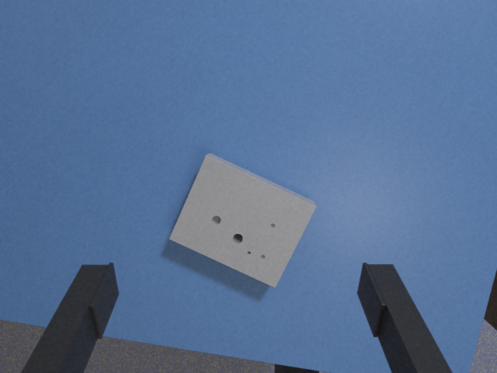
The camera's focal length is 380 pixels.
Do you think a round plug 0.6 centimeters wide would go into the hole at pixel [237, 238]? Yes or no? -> yes
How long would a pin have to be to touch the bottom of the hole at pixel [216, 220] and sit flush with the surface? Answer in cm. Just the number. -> 0.8
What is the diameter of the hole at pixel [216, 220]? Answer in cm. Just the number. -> 1.1
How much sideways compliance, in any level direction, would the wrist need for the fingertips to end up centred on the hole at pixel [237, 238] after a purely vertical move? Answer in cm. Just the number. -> 8.5
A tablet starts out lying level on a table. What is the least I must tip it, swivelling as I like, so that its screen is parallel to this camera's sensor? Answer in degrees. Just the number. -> 10
